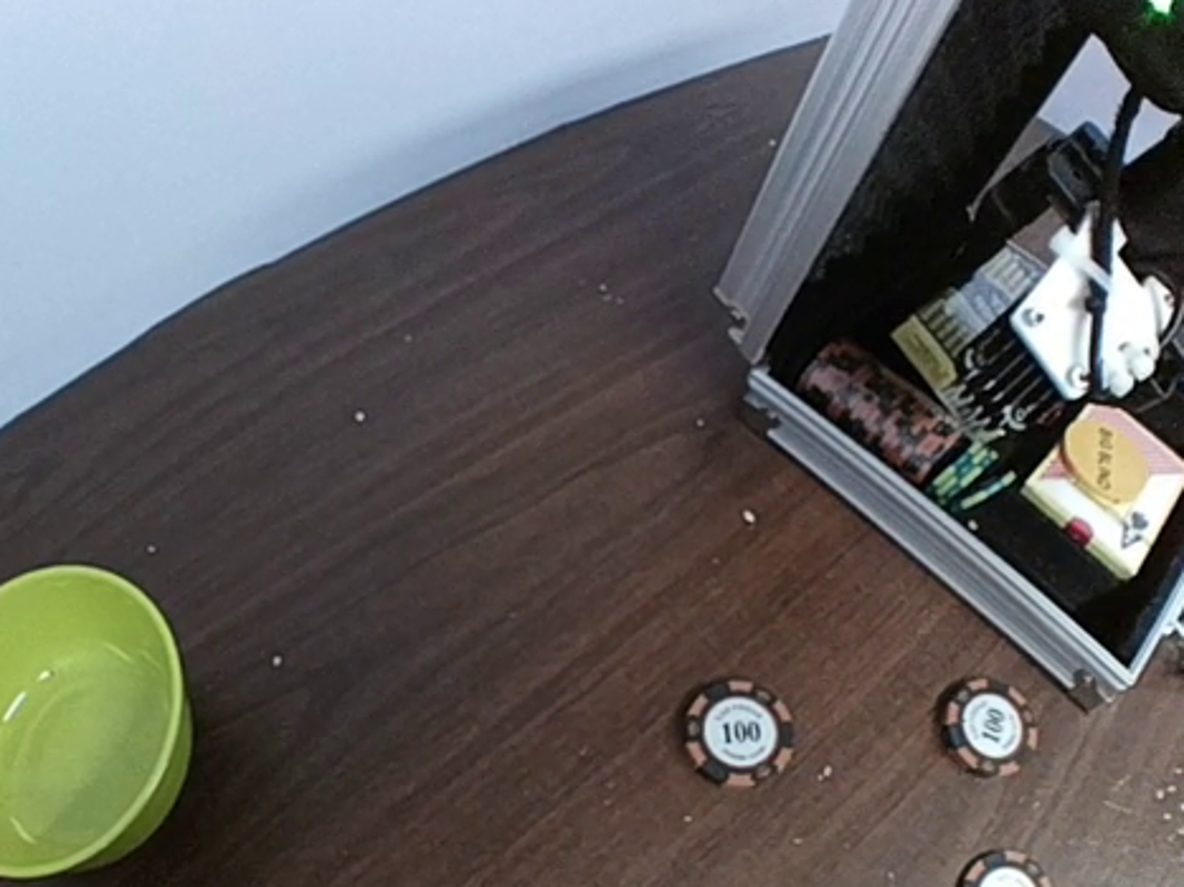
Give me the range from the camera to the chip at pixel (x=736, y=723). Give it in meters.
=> Roughly 0.301 m
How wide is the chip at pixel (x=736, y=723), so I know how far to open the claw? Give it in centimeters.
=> Roughly 4.0 cm
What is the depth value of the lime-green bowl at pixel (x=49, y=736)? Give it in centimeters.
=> Roughly 27.7 cm
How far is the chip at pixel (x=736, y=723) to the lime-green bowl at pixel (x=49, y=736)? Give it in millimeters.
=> Roughly 260 mm
